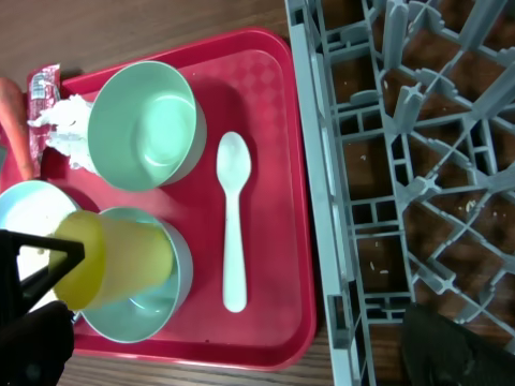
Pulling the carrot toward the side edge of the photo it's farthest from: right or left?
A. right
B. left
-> A.
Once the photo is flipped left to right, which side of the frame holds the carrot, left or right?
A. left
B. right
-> B.
